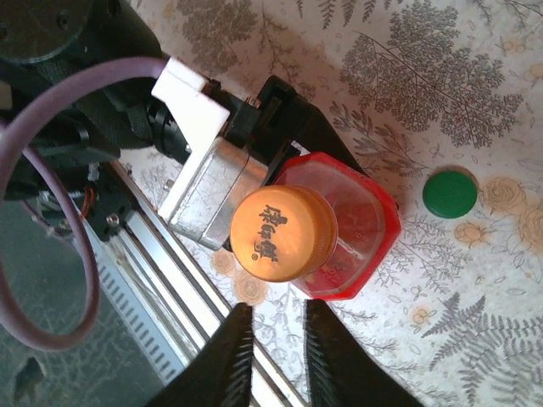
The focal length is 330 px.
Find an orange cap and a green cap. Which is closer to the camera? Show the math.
Orange cap: pixel (282, 233), depth ≈ 9.3 cm
Green cap: pixel (450, 193), depth ≈ 27.0 cm
Compare the depths: 9.3 < 27.0
Closer to the camera: orange cap
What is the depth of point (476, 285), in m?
0.27
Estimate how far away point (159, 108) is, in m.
0.20
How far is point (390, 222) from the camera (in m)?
0.14
